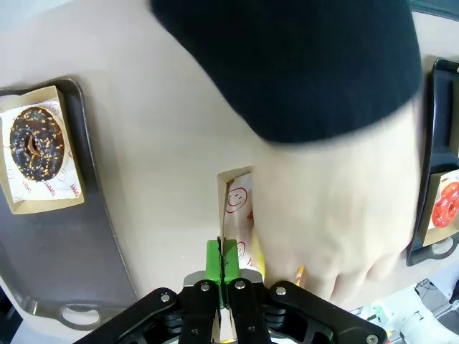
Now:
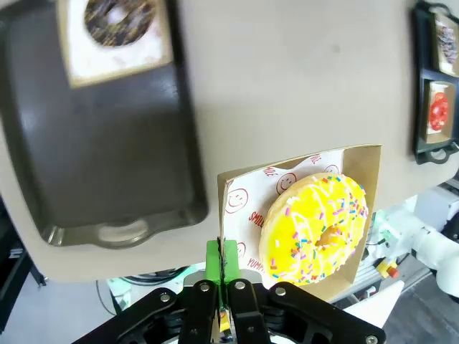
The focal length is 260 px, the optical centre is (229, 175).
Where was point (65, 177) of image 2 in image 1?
[31, 269]
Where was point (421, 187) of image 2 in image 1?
[416, 279]
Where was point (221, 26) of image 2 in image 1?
[143, 147]
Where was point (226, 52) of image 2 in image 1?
[151, 177]
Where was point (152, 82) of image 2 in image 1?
[81, 208]
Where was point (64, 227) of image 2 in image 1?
[37, 301]
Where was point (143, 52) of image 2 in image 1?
[61, 188]
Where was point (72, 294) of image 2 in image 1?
hidden
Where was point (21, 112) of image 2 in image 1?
out of view
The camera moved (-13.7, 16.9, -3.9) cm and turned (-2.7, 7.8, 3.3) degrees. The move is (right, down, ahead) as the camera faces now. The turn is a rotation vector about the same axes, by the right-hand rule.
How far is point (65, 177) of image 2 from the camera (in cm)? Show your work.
In image 1: (31, 269)
Lens distortion: too large to triangulate
Depth by eye ≈ 33.7 cm
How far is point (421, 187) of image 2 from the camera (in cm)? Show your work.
In image 1: (416, 279)
Lens distortion: too large to triangulate
Depth by eye ≈ 57.7 cm
